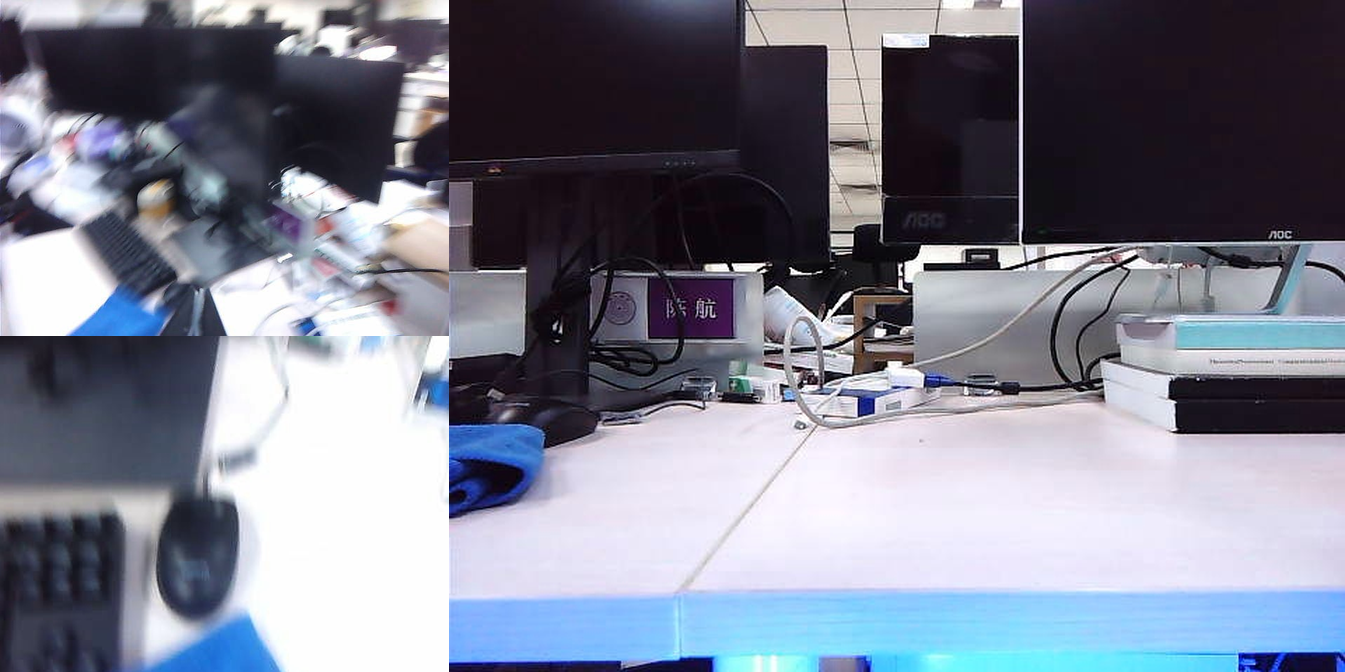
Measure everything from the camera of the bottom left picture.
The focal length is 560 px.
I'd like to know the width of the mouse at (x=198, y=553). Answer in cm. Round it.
Around 6 centimetres.

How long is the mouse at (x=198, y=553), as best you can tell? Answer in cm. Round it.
Around 10 centimetres.

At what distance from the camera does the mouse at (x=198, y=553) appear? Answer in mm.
Around 405 millimetres.

